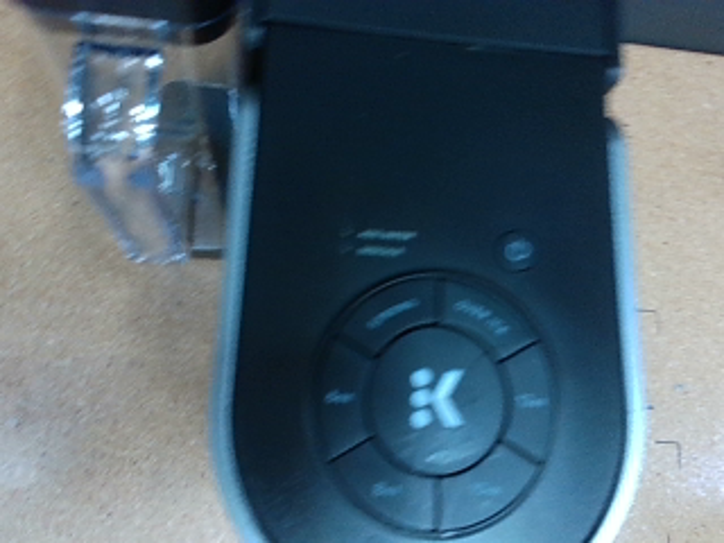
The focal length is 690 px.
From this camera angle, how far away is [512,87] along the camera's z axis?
21.3cm

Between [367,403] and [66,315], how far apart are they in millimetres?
353

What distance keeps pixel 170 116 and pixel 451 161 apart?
0.373 ft

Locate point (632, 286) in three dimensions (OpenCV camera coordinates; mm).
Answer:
(76, 5, 204)

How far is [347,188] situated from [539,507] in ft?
0.331

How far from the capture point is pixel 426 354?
188 mm

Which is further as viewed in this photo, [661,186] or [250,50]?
[661,186]

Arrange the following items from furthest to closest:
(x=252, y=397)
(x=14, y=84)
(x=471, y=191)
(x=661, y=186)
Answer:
(x=661, y=186) > (x=14, y=84) > (x=471, y=191) > (x=252, y=397)

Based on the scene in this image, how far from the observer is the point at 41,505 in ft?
1.443

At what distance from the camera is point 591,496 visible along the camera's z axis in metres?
0.187

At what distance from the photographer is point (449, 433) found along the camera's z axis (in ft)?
0.603

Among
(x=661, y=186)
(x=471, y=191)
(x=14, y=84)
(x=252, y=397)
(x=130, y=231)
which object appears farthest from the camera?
(x=661, y=186)

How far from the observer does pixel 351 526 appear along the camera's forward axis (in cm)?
17.5

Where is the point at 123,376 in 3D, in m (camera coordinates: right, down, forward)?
(-0.167, 0.071, 0.466)

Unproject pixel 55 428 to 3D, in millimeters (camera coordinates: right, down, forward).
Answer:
(-205, 102, 452)

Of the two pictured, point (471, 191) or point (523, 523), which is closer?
point (523, 523)

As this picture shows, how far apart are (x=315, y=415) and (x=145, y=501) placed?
32.0 centimetres

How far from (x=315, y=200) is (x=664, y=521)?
1.409 ft

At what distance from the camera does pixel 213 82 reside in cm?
26.5

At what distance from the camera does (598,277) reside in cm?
20.3

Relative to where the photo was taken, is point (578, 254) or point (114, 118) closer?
point (578, 254)

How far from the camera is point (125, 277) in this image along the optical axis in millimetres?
481

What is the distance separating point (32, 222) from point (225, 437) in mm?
370
